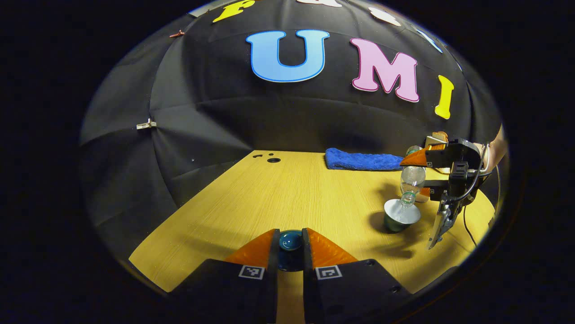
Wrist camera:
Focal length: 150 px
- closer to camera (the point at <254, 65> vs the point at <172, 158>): The point at <254, 65>
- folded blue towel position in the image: <361, 160>
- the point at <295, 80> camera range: 0.457 metres
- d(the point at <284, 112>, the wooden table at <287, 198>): 0.405 metres
